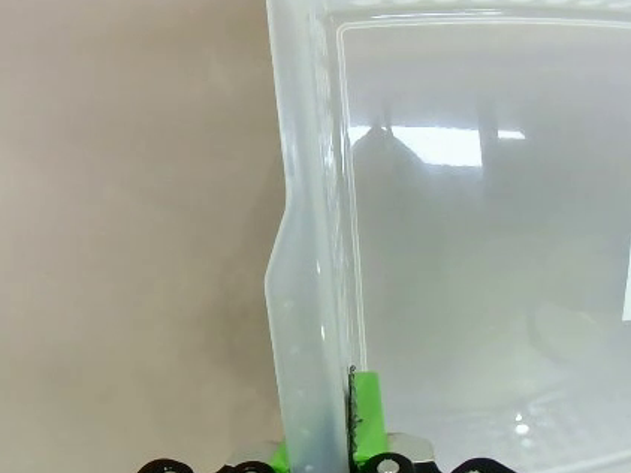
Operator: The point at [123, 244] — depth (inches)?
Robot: It's roughly 7.6 in from the lens.
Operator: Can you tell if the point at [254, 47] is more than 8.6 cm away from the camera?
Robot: yes
